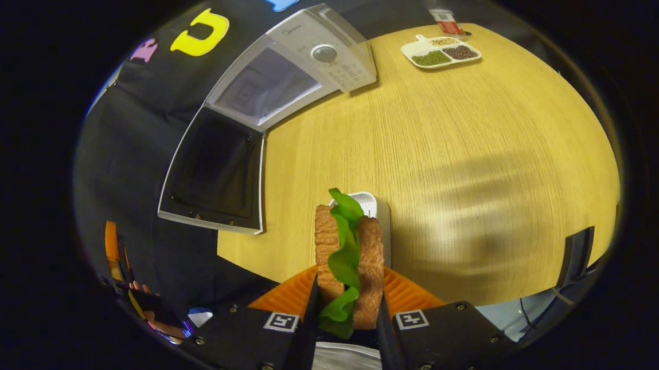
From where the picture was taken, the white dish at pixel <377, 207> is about 20.6 cm away.
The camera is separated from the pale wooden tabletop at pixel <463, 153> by 19.2 cm.
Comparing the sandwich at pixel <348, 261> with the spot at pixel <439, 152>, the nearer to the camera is the sandwich at pixel <348, 261>.
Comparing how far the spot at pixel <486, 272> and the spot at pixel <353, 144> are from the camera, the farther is the spot at pixel <353, 144>.
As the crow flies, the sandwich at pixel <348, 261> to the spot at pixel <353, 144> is 24.7 cm.
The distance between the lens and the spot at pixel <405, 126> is 25.6 cm.
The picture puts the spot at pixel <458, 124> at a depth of 20.2 cm.
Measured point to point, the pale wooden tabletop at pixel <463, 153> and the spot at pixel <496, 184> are 6.6 cm apart.
